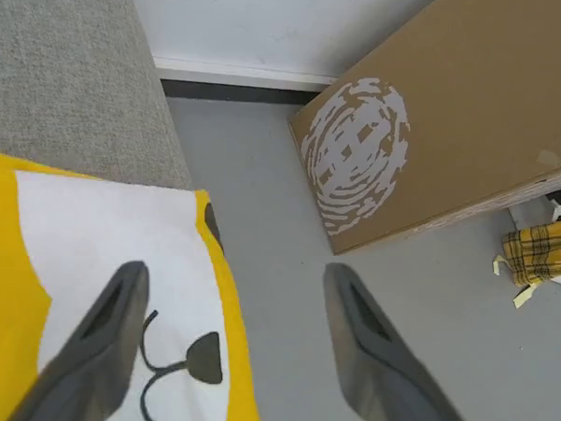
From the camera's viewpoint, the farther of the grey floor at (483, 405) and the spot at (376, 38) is the grey floor at (483, 405).
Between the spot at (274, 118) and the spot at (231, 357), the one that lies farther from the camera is the spot at (274, 118).
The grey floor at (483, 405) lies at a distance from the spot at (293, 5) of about 0.731 m.
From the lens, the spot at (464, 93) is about 0.559 m away.
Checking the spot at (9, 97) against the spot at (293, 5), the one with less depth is the spot at (9, 97).
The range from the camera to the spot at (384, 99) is 0.638 m.
